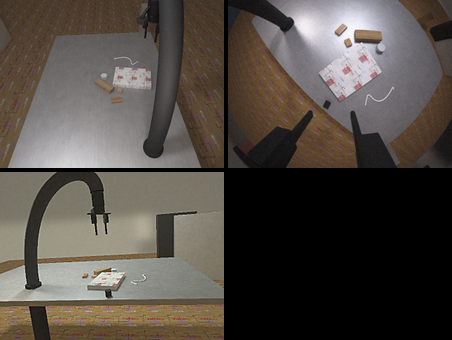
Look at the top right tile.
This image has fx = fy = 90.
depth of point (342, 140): 123.4 cm.
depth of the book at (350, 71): 36.6 cm.
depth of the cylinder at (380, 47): 33.9 cm.
